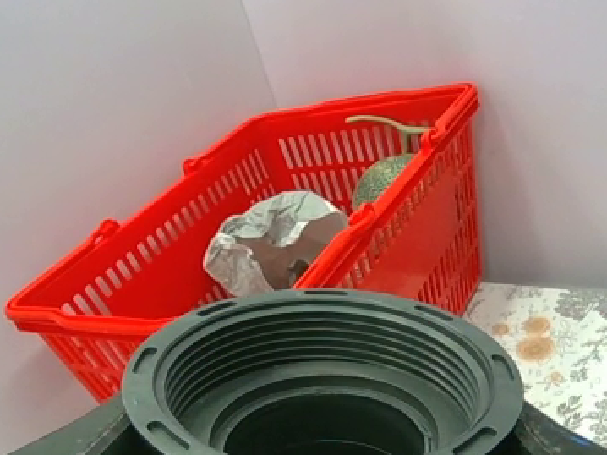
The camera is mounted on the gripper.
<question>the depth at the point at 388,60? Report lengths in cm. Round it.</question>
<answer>About 80 cm</answer>
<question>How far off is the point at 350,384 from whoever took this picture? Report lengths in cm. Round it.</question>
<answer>About 14 cm</answer>
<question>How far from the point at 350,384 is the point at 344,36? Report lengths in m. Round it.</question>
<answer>About 0.73 m</answer>
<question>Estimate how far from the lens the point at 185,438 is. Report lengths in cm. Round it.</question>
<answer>About 10 cm</answer>
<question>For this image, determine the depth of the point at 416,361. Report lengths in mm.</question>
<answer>About 134 mm</answer>
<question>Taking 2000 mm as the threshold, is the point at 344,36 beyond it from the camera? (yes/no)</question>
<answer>No</answer>
